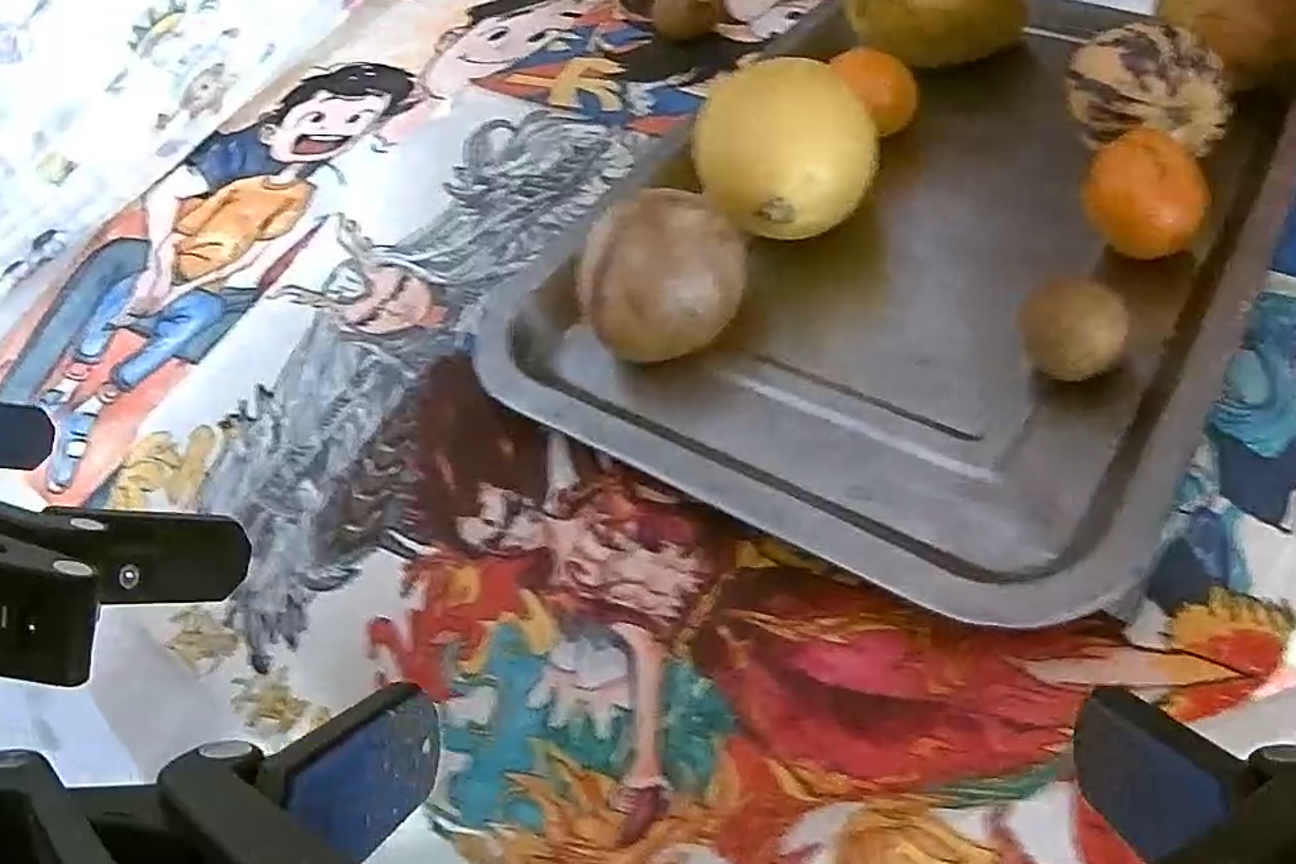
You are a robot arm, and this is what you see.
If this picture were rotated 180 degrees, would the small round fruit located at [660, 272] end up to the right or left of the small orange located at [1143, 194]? Right
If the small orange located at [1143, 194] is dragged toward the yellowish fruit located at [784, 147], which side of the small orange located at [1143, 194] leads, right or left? Left
